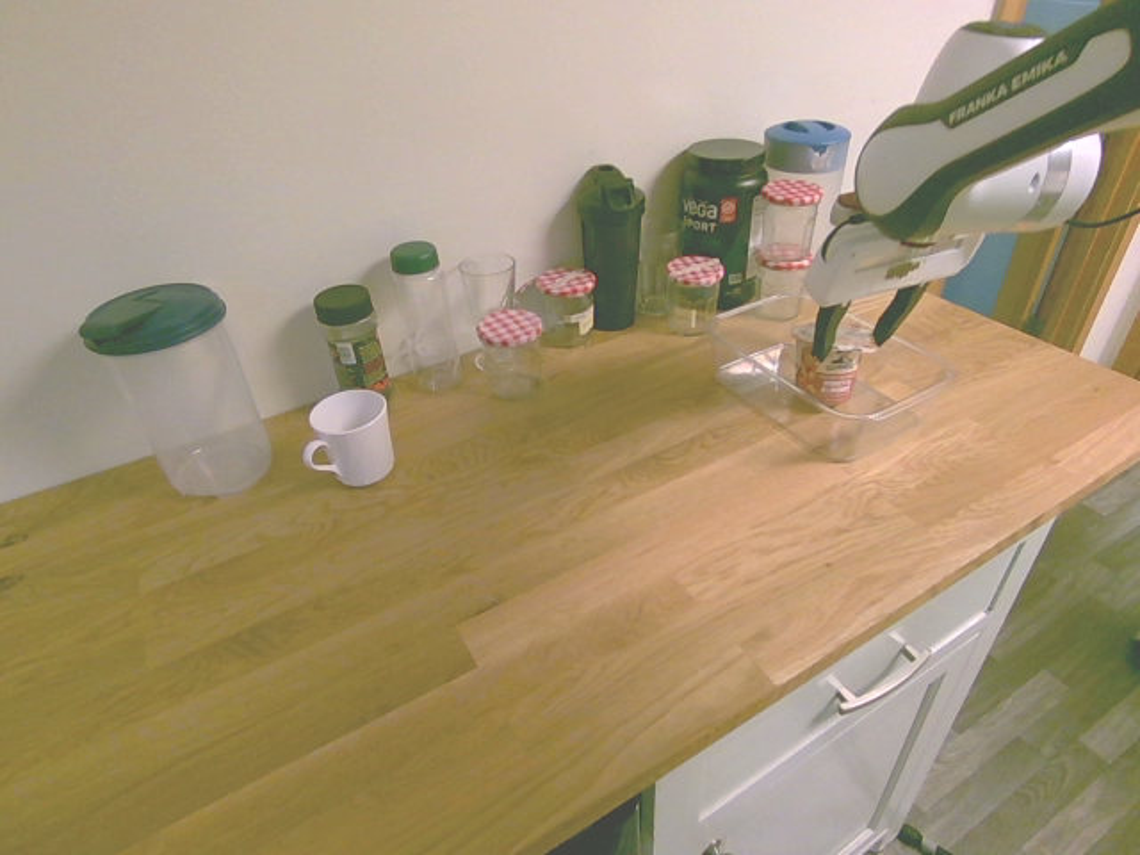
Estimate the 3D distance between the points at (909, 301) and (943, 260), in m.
0.059
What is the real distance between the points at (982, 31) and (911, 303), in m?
0.295
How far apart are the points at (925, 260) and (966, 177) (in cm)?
26.7
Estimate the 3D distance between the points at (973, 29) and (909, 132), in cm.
13.8
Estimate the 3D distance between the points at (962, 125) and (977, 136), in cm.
1.4
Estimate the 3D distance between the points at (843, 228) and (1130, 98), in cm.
28.6
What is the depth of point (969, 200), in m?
0.517
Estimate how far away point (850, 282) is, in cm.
70.5
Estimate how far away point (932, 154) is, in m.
0.495
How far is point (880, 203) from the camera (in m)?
0.540
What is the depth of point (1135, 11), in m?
0.370
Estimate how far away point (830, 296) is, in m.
0.709
